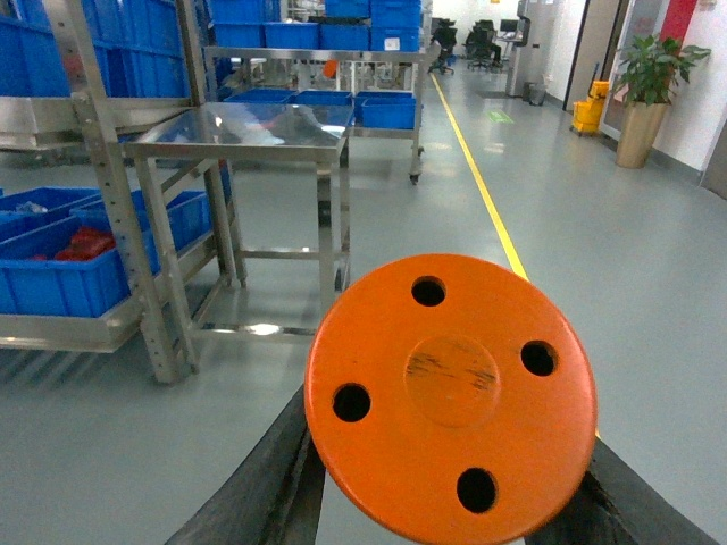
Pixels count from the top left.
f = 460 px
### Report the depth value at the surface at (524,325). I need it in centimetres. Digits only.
6.8

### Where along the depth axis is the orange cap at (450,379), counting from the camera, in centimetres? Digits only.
6.7

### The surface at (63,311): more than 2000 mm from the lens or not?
No.

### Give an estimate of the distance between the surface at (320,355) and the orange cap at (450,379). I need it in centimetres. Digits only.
1.9

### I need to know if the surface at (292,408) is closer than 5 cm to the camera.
No.

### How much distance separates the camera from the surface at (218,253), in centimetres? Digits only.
196.0

